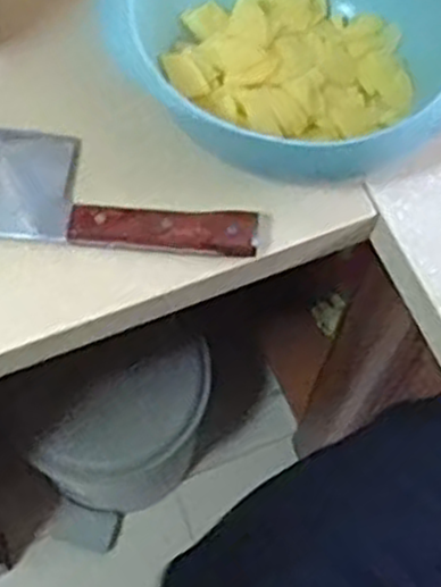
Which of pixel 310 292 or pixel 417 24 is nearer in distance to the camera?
pixel 417 24

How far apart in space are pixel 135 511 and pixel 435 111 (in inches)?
38.99

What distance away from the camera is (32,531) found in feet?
4.38

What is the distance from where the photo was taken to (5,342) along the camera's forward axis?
55.7cm

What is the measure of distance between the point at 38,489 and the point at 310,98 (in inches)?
35.64

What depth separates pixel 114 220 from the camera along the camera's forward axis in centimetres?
55.4

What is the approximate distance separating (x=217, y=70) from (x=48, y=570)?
0.98 meters

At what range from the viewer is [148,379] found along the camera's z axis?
1.09 m

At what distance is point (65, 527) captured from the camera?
1332 mm

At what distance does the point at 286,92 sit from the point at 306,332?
78.8cm

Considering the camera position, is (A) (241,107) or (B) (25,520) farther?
(B) (25,520)

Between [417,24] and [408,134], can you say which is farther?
[417,24]

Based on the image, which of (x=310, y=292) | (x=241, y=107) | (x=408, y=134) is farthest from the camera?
(x=310, y=292)

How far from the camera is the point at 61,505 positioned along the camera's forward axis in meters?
1.32

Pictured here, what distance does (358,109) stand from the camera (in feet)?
1.91

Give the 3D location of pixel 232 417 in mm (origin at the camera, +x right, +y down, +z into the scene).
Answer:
(18, 183, 1342)

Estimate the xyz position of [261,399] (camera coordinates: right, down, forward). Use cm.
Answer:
(6.2, 15.7, 134.4)

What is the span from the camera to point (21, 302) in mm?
562

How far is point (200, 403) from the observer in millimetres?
1134

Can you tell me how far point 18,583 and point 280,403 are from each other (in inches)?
18.35

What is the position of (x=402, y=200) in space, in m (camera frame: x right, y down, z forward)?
(0.122, -0.063, 0.580)

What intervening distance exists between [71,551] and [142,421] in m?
0.34

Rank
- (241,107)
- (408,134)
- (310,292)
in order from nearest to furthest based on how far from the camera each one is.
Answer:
1. (408,134)
2. (241,107)
3. (310,292)
